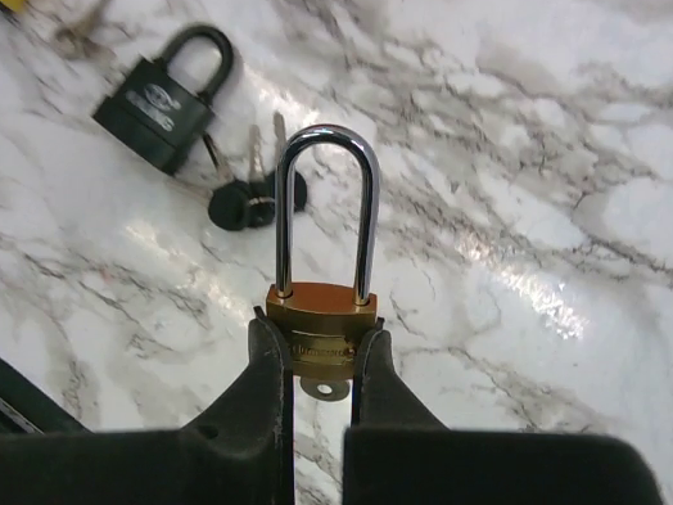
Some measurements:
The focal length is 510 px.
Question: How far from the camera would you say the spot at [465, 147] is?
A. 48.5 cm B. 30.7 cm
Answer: B.

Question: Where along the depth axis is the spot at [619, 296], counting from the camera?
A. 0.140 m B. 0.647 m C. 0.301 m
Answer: C.

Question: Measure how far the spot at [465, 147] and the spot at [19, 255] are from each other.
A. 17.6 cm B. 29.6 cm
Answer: B.

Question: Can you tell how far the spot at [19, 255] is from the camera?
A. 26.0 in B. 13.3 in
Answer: B.

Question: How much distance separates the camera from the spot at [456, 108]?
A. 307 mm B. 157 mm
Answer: A.

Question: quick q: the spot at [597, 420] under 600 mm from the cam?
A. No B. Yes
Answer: B.

